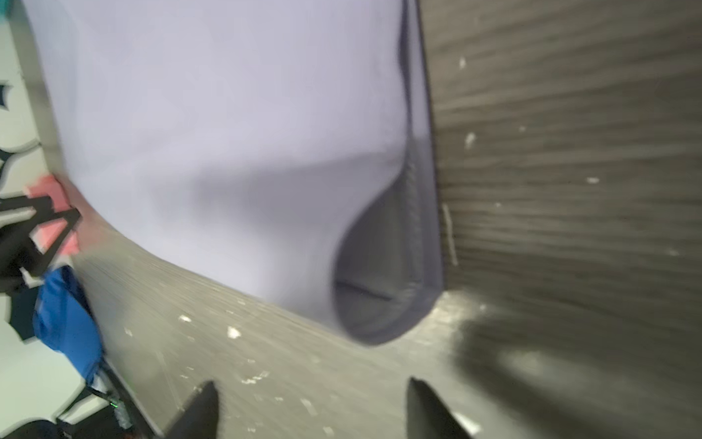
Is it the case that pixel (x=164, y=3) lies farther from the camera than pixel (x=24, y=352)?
no
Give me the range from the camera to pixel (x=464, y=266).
3.8 in
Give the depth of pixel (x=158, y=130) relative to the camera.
6.5 in
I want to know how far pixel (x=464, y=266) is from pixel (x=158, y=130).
6.3 in
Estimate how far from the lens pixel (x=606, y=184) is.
2.9 in
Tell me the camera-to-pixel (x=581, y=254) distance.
3.1 in
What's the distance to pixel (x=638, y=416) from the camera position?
3.1 in
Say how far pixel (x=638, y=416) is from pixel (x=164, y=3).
7.8 in
